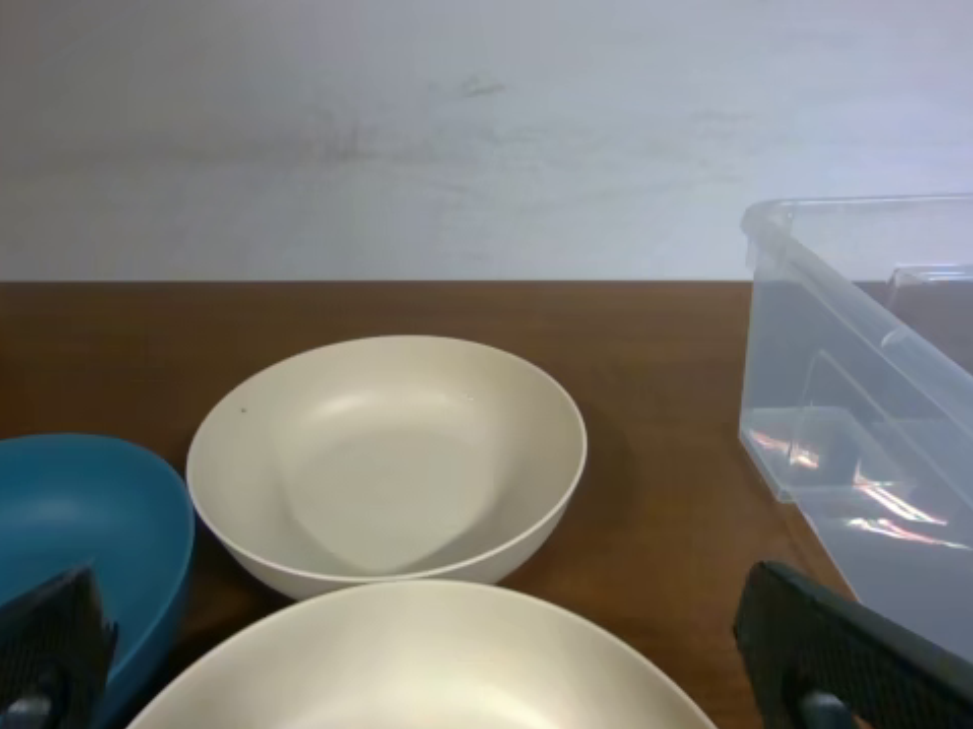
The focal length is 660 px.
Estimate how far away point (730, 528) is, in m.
0.336
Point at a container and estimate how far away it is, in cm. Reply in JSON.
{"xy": [909, 405], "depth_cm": 23.6}
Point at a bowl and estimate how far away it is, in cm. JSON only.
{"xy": [391, 453], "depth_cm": 39.8}
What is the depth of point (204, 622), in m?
0.302
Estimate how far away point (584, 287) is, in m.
0.604
